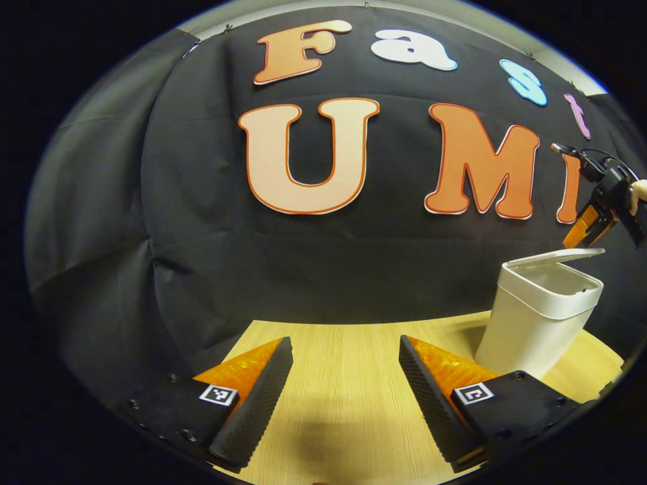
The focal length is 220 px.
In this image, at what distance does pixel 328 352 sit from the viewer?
0.53 meters

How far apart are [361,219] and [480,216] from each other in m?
0.32

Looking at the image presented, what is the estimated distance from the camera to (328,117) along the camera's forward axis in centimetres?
40.1

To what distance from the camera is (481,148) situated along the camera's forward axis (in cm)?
37.0

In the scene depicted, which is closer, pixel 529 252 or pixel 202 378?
pixel 202 378

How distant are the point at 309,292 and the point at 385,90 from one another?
63.2cm

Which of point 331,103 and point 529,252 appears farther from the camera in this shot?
point 529,252

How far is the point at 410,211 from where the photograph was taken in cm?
47.0

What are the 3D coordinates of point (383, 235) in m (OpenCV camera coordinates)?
(0.144, -0.020, 0.504)

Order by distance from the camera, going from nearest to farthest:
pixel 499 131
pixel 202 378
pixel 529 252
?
pixel 202 378
pixel 499 131
pixel 529 252

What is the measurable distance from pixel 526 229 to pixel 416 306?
0.45 meters

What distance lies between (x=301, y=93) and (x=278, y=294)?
61.4 centimetres

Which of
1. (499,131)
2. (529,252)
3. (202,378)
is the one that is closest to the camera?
(202,378)

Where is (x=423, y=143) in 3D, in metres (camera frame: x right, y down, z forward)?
(0.216, -0.253, 0.397)

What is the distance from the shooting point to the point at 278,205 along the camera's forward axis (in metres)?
0.50

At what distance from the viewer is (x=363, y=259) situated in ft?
1.76

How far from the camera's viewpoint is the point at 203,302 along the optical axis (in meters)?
0.52

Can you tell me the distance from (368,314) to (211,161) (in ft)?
2.18

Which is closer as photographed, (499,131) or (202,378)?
(202,378)

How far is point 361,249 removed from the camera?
1.732 ft

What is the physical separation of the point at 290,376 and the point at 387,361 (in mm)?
253

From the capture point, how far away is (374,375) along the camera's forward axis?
0.43 m

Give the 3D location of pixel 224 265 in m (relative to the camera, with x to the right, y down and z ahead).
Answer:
(-0.280, 0.070, 0.560)
